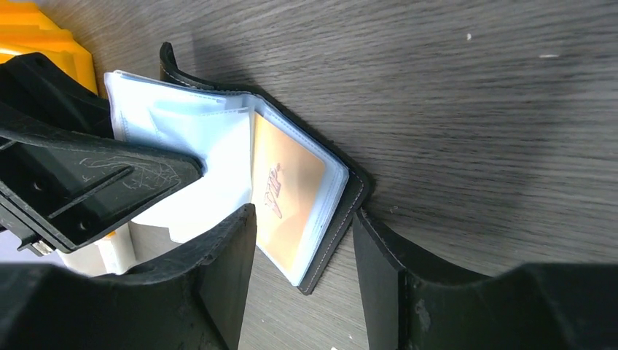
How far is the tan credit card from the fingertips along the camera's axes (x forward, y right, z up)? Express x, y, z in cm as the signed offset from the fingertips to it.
(1.3, -0.8, 2.0)
